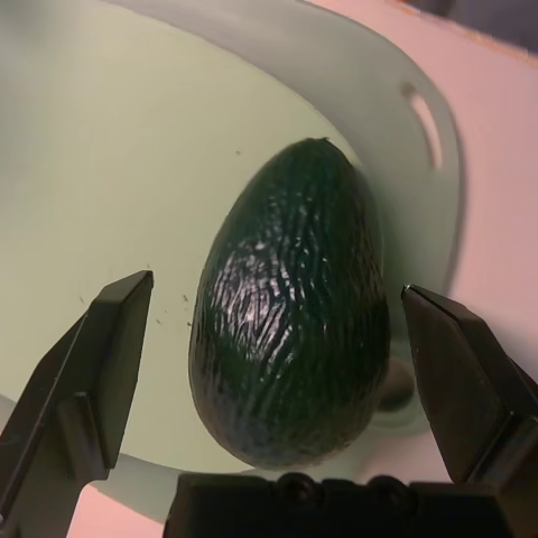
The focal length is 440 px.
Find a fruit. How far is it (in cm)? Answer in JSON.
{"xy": [291, 303], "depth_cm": 9.5}
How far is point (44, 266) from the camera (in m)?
0.196
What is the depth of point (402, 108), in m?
0.137
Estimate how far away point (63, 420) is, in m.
0.078
